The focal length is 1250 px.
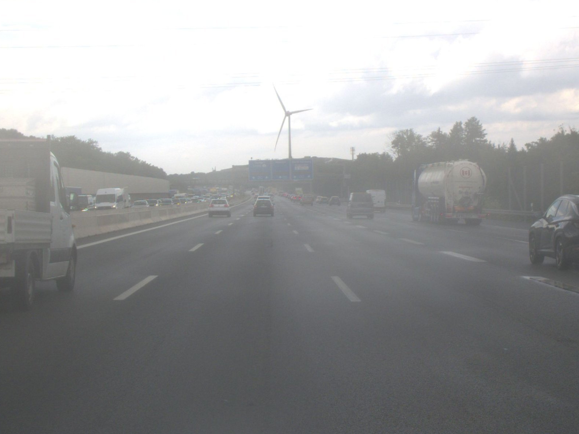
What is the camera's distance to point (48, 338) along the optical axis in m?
13.8

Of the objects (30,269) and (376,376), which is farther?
(30,269)

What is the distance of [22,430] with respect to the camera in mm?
8271

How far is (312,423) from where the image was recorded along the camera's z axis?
28.2ft

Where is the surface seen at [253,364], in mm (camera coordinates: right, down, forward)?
(-333, 1347, 11520)

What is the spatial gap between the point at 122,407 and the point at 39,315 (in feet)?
24.5

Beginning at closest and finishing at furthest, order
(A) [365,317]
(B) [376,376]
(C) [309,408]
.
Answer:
(C) [309,408], (B) [376,376], (A) [365,317]

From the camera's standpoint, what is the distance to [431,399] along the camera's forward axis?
9755 millimetres

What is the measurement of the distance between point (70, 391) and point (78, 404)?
0.83m

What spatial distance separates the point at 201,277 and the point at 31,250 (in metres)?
9.25

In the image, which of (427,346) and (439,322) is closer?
(427,346)

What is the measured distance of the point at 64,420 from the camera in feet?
28.3

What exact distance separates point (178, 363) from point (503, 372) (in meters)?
3.01

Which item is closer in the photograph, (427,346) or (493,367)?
(493,367)

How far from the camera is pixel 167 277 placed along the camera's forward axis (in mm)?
24391

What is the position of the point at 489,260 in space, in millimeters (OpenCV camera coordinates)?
(5082, 1106, 31875)

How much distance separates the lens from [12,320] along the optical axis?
46.2 feet

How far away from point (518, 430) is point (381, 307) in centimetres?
936

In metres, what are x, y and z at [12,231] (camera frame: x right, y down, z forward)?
(-3.07, 0.16, 13.90)

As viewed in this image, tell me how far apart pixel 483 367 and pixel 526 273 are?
15.3 meters

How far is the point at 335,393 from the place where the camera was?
10090mm

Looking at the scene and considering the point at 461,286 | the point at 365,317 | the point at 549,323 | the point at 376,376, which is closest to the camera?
the point at 376,376

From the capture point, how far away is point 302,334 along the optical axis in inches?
568
